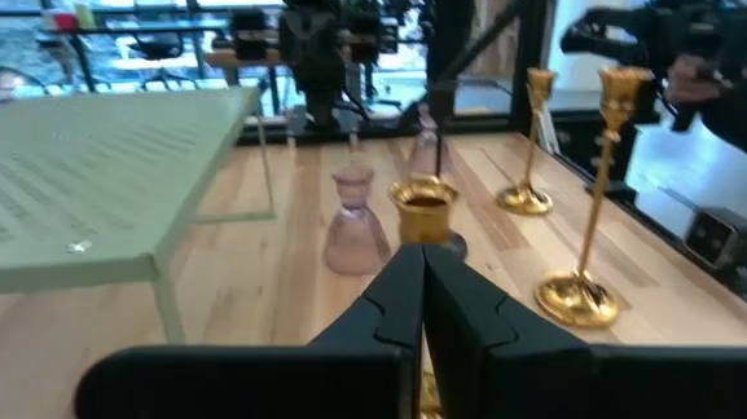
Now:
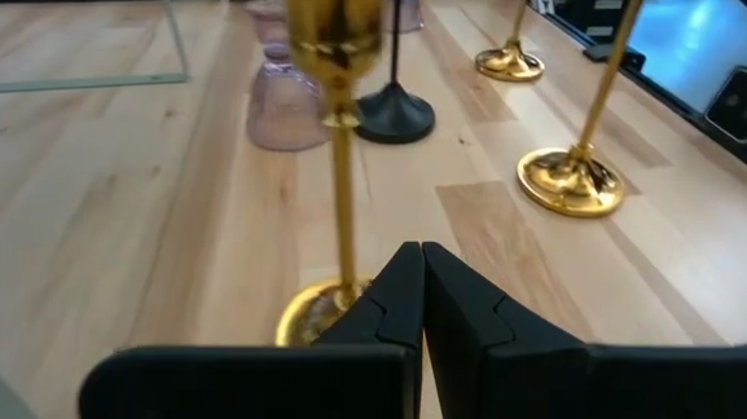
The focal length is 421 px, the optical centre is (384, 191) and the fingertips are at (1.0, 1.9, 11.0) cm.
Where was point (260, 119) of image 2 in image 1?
[334, 249]
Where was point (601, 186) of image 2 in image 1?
[600, 303]
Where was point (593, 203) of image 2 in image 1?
[596, 317]
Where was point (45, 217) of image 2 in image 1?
[187, 326]
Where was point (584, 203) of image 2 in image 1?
[589, 318]
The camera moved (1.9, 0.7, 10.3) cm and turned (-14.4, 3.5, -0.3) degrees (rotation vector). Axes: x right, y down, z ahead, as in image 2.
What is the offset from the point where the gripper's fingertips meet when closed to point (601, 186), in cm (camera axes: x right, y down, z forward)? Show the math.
Match in image 1: (600, 303)
Lens distortion: small
Without the rotation = (600, 303) rotated by (14.4, -3.5, 0.3) degrees = (562, 194)
Shift in x = 562 - 601 = -39 px
Pixels from centre = 562 - 384 = 178 px
Depth = (focal length * move right - pixels from centre * move ahead) / shift = (421 * 1.9 - 178 * 10.3) / (-39) = (799.9 - 1833.4) / (-39) = -1033.5 / (-39) = 26.5 cm
Right of the camera = (x - centre x) * depth / focal length = (601 - 384) * 26.5 / 421 = 13.7 cm
Down from the camera = (y - centre y) * depth / focal length = (186 - 191) * 26.5 / 421 = -0.3 cm
From the fingertips = (right, down, depth) - fingertips = (13.7, -0.3, 26.5) - (1.0, 1.9, 11.0) = (12.7, -2.2, 15.5) cm
Between the fingers? no
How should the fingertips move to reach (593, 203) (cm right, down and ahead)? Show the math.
Match in image 1: (596, 317)
Lens distortion: small
Without the rotation = (596, 317) rotated by (14.4, -3.5, 0.3) degrees = (556, 207)
Shift in x = 556 - 593 = -37 px
Pixels from centre = 556 - 384 = 172 px
Depth = (focal length * move right - pixels from centre * move ahead) / shift = (421 * 1.9 - 172 * 10.3) / (-37) = (799.9 - 1771.6) / (-37) = -971.7 / (-37) = 26.3 cm
Right of the camera = (x - centre x) * depth / focal length = (593 - 384) * 26.3 / 421 = 13.1 cm
Down from the camera = (y - centre y) * depth / focal length = (203 - 191) * 26.3 / 421 = 0.7 cm
From the fingertips = (right, down, depth) - fingertips = (13.1, 0.7, 26.3) - (1.0, 1.9, 11.0) = (12.1, -1.2, 15.3) cm
Between the fingers? no
